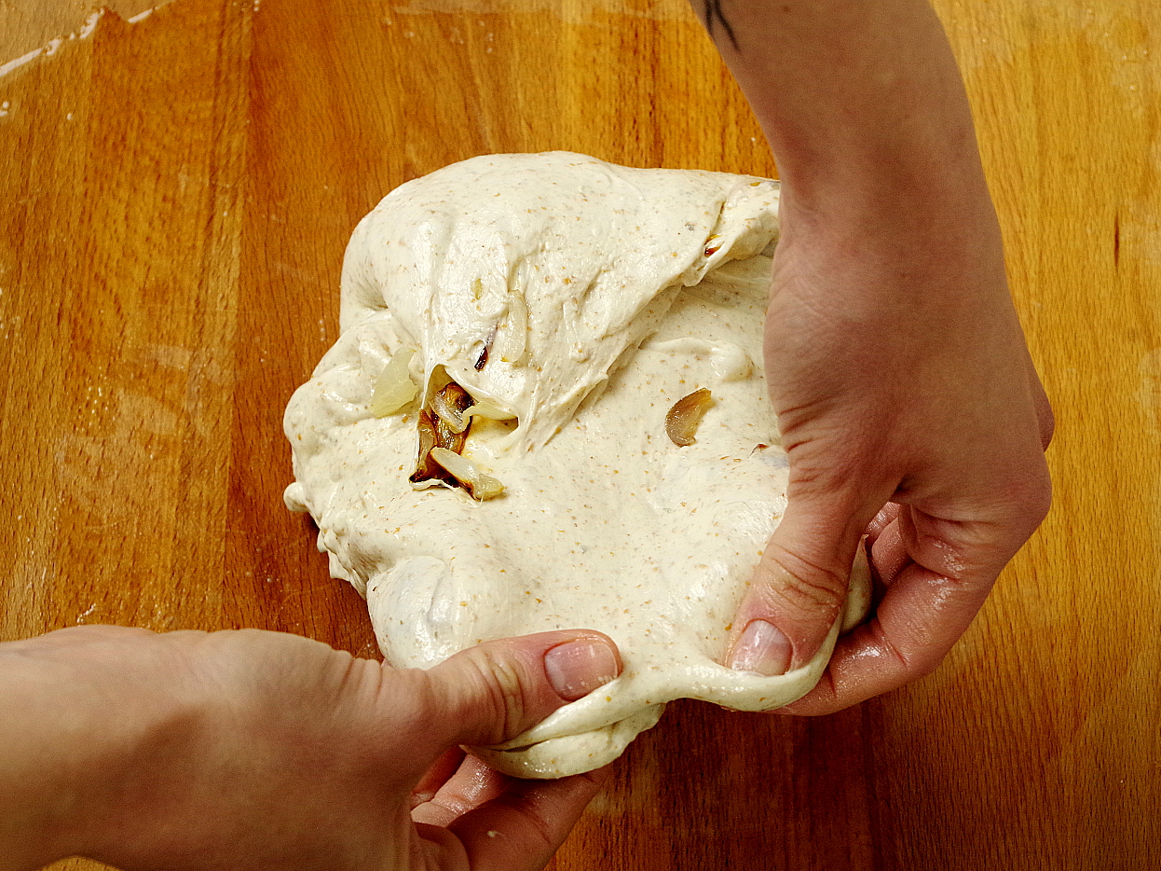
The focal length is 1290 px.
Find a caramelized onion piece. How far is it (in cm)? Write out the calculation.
Position in the image: (440, 429)
Edge pixels: (424, 481), (453, 382)
Size in pixels = sqrt((453 - 424)^2 + (481 - 382)^2) = 103 px
True size ≈ 3.4 cm
Distance from the camera = focal length * true size / size in pixels = 1290 * 3.4 / 103 = 42.6 cm
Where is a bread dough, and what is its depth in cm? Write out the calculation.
Position in the image: (574, 436)
Edge pixels: (519, 157), (604, 763)
Size in pixels = sqrt((604 - 519)^2 + (763 - 157)^2) = 612 px
True size ≈ 20.4 cm
Distance from the camera = focal length * true size / size in pixels = 1290 * 20.4 / 612 = 43.0 cm
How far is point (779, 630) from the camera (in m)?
0.379
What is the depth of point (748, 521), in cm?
40.4
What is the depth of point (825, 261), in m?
0.317
